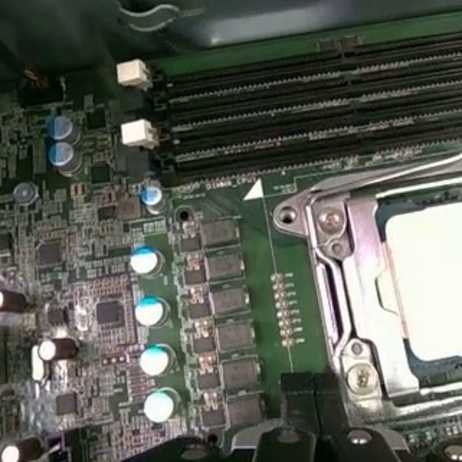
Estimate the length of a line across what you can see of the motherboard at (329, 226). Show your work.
Physical span ~ 12.2 cm
Edge pixels: (301, 37), (358, 417)
Span in pixels = sqrt((358 - 301)**2 + (417 - 37)**2) = 384 px
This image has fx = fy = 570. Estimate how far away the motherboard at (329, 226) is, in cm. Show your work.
Depth = focal length * physical span / span in pixels = 570 * 12.2 / 384 = 18.1 cm
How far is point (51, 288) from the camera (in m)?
0.175
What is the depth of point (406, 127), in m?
0.186
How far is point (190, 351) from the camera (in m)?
0.169
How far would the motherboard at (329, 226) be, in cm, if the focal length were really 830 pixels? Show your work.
Depth = focal length * physical span / span in pixels = 830 * 12.2 / 384 = 26.4 cm
